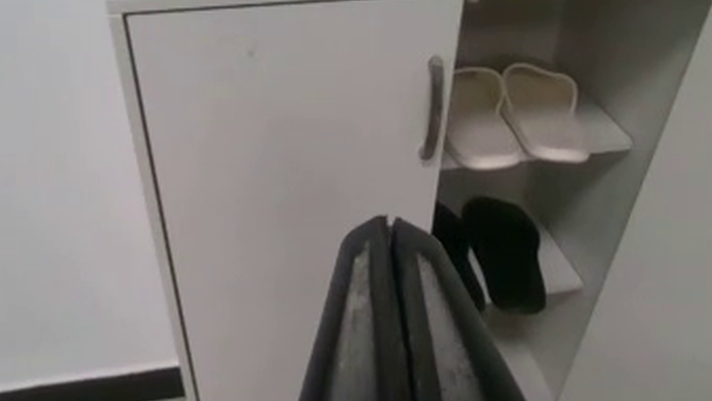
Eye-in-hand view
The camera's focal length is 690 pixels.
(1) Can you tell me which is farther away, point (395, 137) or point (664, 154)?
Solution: Point (664, 154).
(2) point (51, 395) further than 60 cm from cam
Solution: Yes.
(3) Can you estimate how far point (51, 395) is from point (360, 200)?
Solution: About 80.1 cm.
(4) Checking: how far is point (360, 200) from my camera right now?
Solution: About 69.2 cm.
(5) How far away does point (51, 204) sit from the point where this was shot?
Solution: About 96.5 cm.
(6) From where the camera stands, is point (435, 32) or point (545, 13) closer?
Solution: Point (435, 32).
